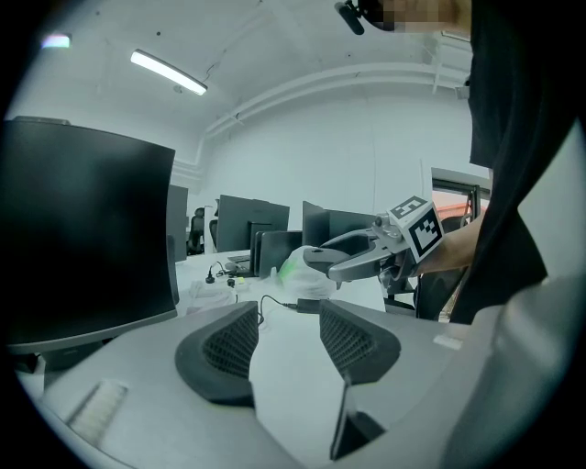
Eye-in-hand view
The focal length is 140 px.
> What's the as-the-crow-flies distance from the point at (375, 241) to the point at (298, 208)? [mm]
1575mm.
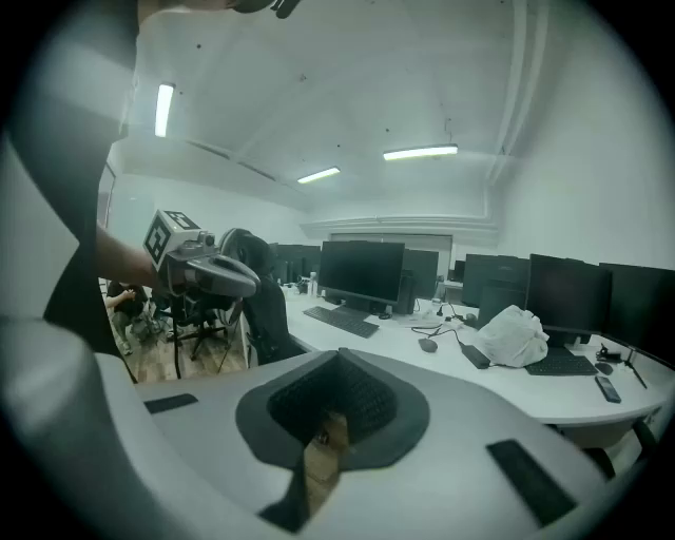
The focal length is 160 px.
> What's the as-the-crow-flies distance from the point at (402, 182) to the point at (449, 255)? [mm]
2084mm.
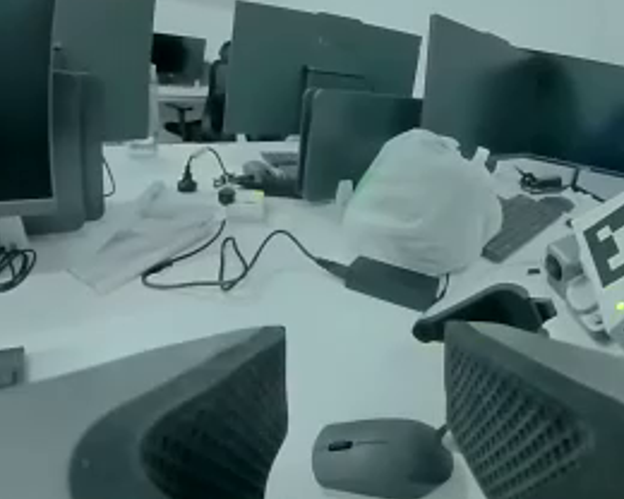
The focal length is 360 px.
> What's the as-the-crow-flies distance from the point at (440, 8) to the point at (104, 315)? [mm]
1804mm.
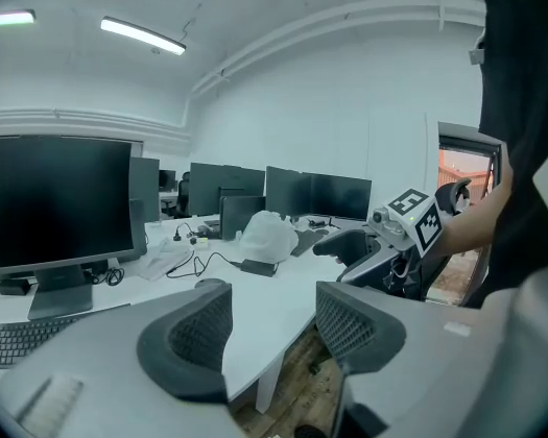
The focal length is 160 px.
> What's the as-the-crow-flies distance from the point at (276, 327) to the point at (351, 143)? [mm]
1535mm.
